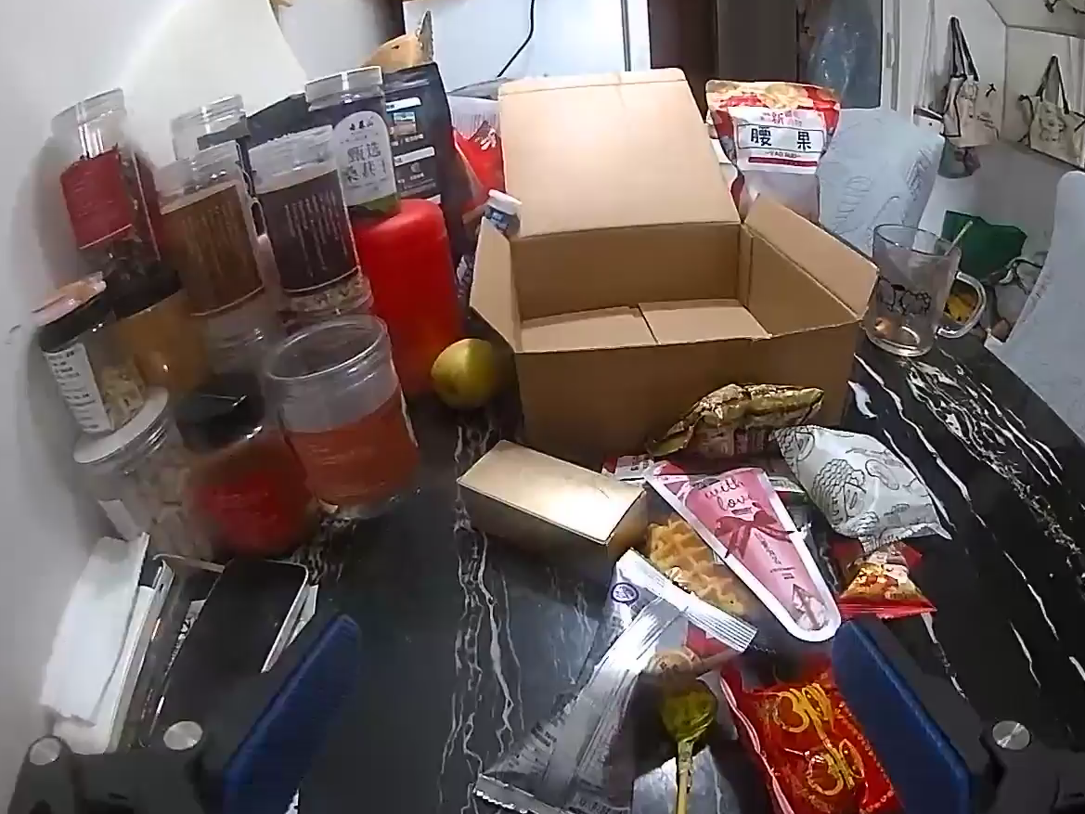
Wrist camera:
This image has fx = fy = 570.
the yellow fruit grasp width:
54 millimetres
measured depth of the red canister seen at (406, 248):
391 millimetres
the gold box seen at (545, 504) width estimate:
52 millimetres
farther of the yellow fruit and the gold box seen at (545, 504):
the yellow fruit
the pink waffle packet seen at (735, 512) range from camera:
288 millimetres
